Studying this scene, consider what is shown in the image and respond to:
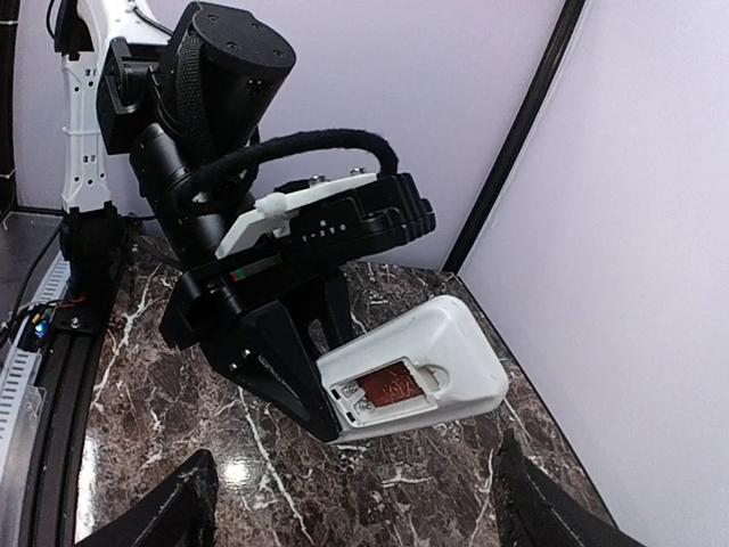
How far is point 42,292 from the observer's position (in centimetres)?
45.2

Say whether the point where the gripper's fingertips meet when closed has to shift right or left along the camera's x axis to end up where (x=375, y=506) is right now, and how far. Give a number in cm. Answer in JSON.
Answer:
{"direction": "right", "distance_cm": 2.4}

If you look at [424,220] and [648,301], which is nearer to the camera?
[424,220]

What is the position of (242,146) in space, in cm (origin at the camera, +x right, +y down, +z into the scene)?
(-6.0, -6.8, 19.5)

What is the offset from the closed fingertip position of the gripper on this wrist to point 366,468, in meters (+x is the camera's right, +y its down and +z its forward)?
(0.014, 0.182, 0.338)

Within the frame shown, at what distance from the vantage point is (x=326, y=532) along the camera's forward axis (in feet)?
1.148

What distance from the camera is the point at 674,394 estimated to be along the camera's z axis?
42.7cm

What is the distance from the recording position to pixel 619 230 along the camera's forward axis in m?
0.559

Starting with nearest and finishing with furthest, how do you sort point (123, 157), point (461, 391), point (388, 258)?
1. point (461, 391)
2. point (123, 157)
3. point (388, 258)

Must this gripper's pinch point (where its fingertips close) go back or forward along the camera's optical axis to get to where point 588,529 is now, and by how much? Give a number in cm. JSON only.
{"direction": "back", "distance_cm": 4.1}

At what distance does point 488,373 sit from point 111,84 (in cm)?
26.5

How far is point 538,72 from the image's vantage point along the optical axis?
2.337ft

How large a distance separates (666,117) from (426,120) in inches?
18.06

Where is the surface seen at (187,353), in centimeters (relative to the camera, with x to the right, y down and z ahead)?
(-22.2, 10.5, 48.2)

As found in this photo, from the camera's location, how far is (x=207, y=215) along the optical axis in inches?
7.49

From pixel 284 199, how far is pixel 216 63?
7.4 centimetres

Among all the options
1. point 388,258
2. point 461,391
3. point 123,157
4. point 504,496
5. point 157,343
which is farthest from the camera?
point 388,258

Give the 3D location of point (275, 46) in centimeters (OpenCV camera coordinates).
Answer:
(-3.9, -11.4, 17.0)

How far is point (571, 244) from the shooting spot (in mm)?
656

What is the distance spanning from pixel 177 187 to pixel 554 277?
694 millimetres

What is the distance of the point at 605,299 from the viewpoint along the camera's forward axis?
1.885 ft

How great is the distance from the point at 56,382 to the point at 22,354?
68mm

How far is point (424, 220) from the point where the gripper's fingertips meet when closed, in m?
0.088

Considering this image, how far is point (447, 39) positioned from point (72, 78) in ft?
2.040

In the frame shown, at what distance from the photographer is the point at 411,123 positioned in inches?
28.50

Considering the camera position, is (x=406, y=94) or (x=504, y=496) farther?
(x=406, y=94)
